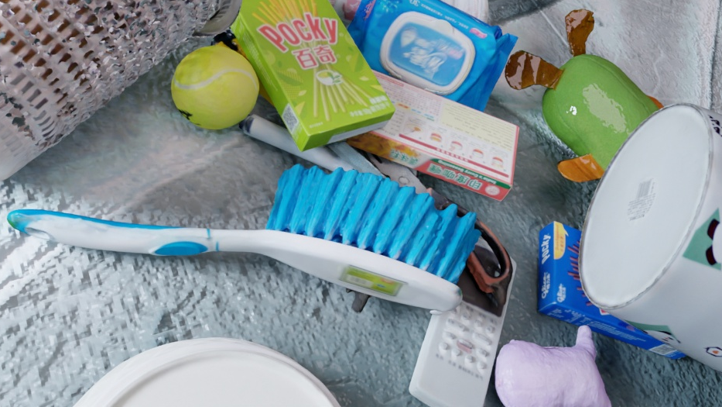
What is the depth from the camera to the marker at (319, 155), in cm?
58.2
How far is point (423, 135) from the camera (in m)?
0.619
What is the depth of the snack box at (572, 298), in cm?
66.2
